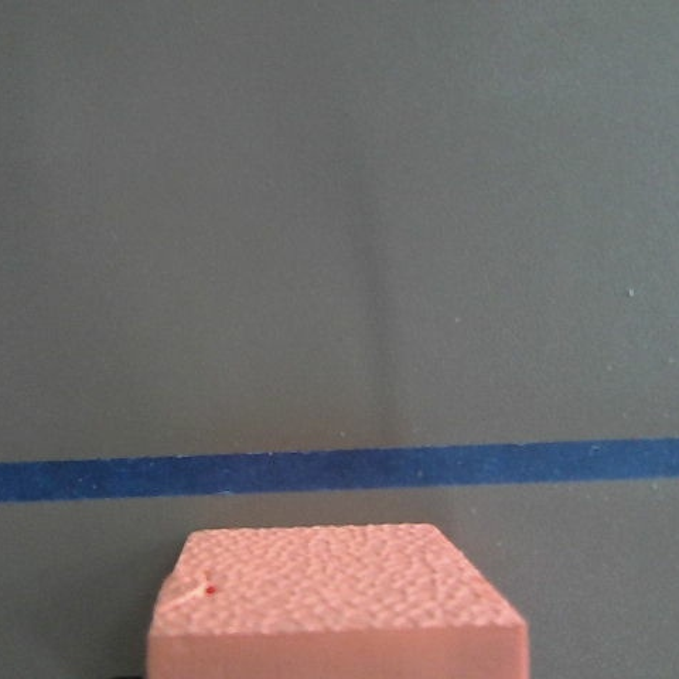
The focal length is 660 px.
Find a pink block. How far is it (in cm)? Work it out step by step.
Pixel: (321, 601)
Opposite edges: (157, 601), (505, 601)
Apparent size = 505 - 157 = 348 px
Real size ≈ 6.0 cm
Distance from the camera = focal length × real size / apparent size = 660 × 6.0 / 348 = 11.4 cm
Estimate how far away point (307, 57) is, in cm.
16.6
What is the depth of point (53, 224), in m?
0.165
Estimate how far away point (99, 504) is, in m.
0.163
